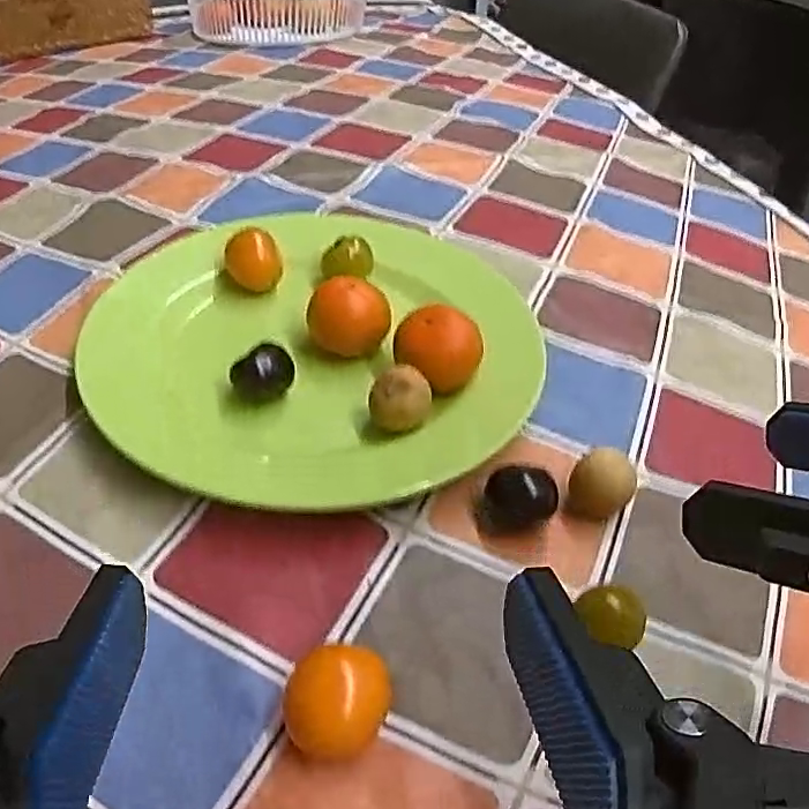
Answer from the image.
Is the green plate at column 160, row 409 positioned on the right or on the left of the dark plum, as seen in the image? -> left
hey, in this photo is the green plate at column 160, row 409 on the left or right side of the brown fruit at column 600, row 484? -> left
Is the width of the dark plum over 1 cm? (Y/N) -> Y
